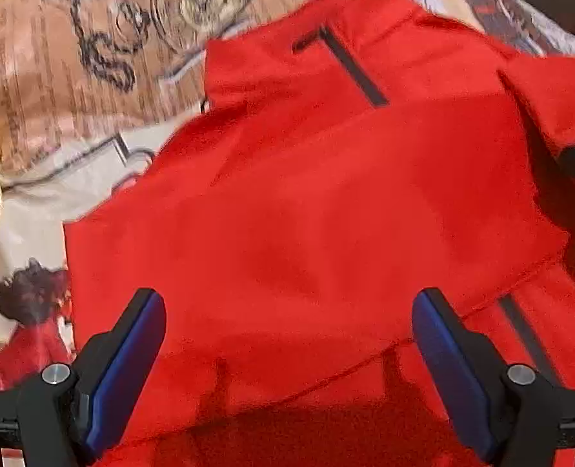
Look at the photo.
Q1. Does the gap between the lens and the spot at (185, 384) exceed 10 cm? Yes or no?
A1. yes

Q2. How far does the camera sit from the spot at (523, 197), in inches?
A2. Close to 8 in.

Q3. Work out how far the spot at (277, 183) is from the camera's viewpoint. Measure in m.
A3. That's 0.26 m.

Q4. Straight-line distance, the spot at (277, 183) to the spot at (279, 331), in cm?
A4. Around 10 cm, point to point.

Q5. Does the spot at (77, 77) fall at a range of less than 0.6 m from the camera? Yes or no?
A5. yes

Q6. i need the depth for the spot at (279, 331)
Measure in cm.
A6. Close to 21 cm.

